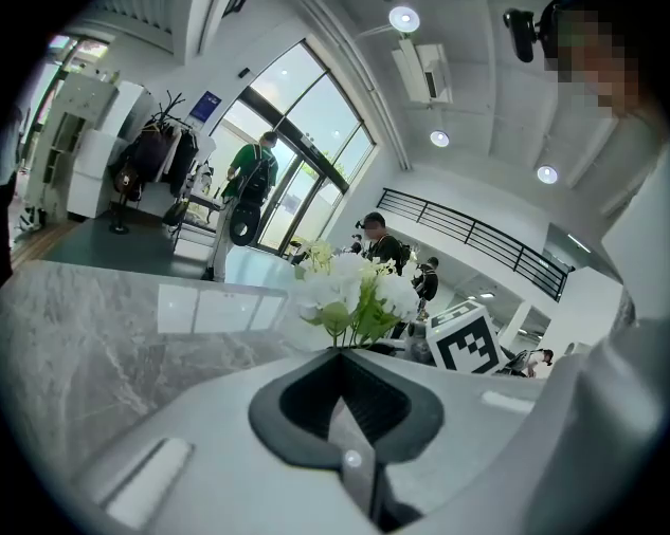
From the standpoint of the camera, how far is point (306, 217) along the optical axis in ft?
13.62

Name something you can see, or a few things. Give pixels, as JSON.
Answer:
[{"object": "flowers", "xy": [345, 294]}]

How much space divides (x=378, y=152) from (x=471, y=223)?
3444 millimetres

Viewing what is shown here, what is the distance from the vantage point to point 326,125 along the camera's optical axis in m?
3.13

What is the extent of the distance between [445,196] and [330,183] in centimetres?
344.0

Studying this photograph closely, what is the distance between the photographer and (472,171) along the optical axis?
3518 mm

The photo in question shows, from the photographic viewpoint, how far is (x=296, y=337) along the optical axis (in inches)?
16.71

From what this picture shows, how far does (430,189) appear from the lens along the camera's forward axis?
4344mm

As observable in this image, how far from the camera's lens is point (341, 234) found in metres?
4.98

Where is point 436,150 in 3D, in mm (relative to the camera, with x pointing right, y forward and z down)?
(3480, 4238, -4067)

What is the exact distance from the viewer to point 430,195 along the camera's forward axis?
14.204 ft

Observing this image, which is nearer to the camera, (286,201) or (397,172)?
(286,201)

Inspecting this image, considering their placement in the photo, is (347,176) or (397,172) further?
(397,172)

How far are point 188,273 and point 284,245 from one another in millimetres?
2655

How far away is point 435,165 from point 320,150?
385.3cm

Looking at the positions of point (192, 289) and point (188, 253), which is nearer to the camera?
point (192, 289)

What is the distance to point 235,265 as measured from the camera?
92.21 inches

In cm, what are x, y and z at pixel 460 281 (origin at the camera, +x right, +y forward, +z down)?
(408.7, 437.8, 45.3)
